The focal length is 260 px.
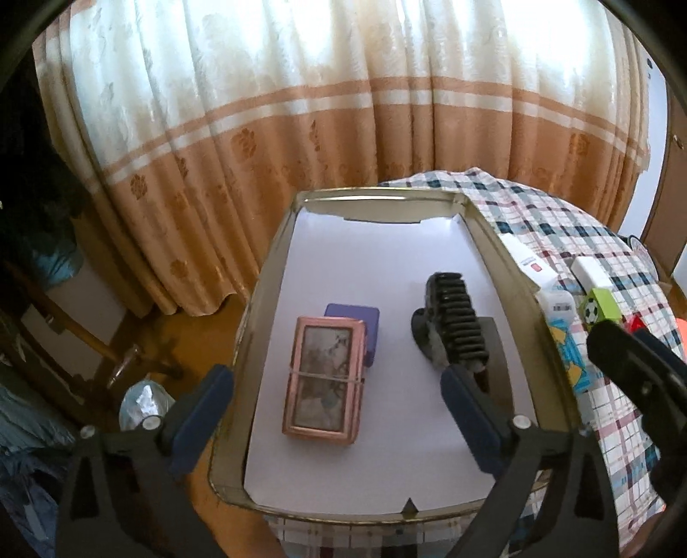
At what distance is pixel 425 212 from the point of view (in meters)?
0.282

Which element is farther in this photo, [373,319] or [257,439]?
[373,319]

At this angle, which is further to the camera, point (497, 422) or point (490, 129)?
point (490, 129)

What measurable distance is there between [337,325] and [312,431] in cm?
6.3

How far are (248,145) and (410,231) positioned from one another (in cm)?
49.8

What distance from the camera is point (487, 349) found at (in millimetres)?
148

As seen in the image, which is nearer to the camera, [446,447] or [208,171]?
[446,447]

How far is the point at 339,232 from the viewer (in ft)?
0.912

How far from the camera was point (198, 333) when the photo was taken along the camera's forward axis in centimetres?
98.1

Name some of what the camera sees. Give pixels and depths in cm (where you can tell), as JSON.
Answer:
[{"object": "pink box", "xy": [324, 382], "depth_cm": 14.0}, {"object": "small purple block", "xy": [372, 327]}, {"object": "black comb", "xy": [459, 326], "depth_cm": 14.5}, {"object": "metal tray", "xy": [257, 309], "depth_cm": 17.3}]

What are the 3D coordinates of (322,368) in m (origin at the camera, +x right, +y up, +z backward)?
(-0.008, -0.042, -0.144)

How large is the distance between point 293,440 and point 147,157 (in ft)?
2.764

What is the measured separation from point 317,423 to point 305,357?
38 millimetres

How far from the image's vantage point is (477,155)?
1.576 feet

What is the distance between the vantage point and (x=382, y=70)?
39.2 cm

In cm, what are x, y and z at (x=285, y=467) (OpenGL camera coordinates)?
(-2.9, -10.2, -12.8)

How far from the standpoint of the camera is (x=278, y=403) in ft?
0.517

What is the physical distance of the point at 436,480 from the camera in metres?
0.116
